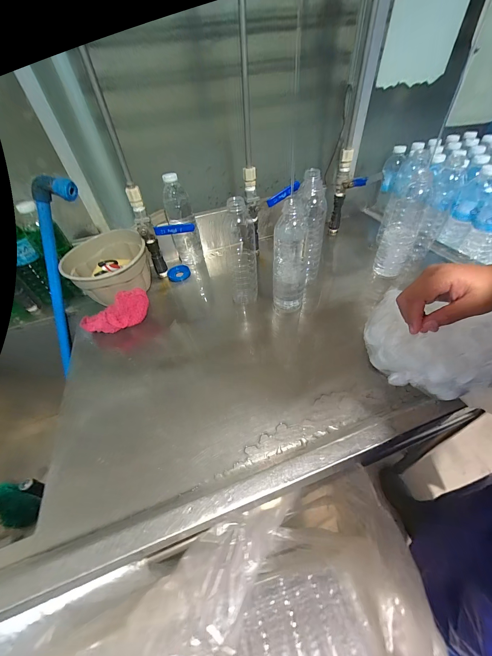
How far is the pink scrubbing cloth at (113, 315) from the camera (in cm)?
49.9
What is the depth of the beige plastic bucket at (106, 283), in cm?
55.2
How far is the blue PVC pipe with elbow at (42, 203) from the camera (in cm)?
52.2
